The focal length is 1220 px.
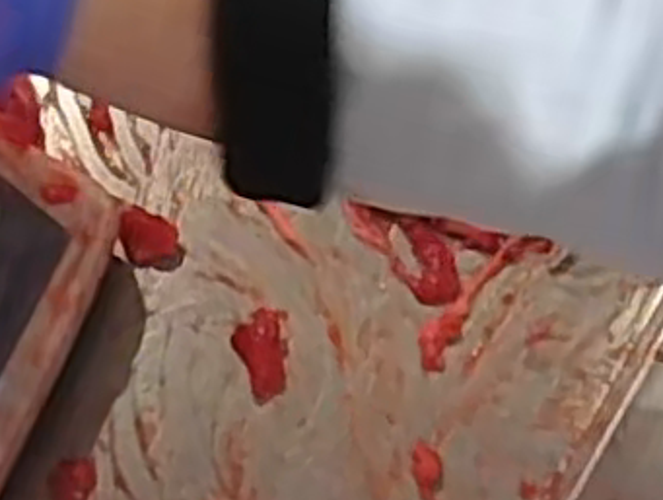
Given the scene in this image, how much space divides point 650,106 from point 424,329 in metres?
0.274

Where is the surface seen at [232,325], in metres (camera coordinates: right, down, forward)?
(-0.049, 0.038, 0.604)

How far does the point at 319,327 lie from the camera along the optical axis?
60.5cm

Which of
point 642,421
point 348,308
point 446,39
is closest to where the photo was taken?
point 446,39

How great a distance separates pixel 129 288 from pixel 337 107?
293 millimetres

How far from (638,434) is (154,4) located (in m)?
0.314

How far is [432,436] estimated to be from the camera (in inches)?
22.87

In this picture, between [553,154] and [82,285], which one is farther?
[82,285]

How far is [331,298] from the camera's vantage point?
23.96 inches

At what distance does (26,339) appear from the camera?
543 mm

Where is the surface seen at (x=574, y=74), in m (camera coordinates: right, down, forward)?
(0.067, -0.049, 0.342)

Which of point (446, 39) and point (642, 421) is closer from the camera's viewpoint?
point (446, 39)

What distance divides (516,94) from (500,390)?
267 mm

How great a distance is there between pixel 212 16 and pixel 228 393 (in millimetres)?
283

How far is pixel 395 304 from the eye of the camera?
1.994ft

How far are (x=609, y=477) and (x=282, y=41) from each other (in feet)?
0.920

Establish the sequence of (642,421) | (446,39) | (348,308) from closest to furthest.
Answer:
(446,39) → (642,421) → (348,308)

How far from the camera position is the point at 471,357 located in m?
0.591

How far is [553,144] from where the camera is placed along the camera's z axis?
350 mm

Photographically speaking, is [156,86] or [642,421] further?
[642,421]

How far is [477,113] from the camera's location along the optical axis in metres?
0.349

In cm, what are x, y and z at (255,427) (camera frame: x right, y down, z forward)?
(-3.6, 8.5, 58.4)

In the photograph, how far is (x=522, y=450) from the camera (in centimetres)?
57.8
